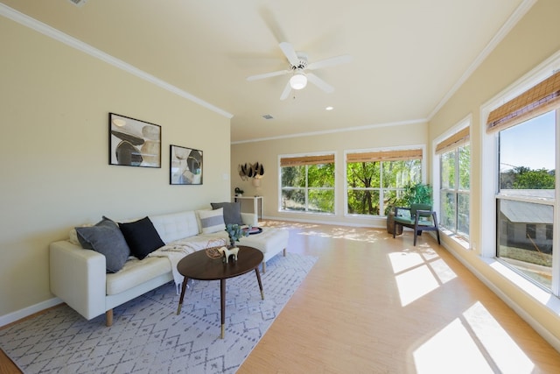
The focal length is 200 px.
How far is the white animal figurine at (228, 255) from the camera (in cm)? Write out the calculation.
Opposite edges: (218, 250), (239, 250)
True size ≈ 19.6 cm
Apparent size = 239 - 218 = 21 px
Distance = focal length · true size / apparent size = 200 · 19.6 / 21 = 186.7 cm
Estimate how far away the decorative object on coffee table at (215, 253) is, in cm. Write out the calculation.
Opposite edges: (205, 252), (222, 252)
True size ≈ 17.6 cm
Apparent size = 222 - 205 = 17 px
Distance = focal length · true size / apparent size = 200 · 17.6 / 17 = 207.1 cm
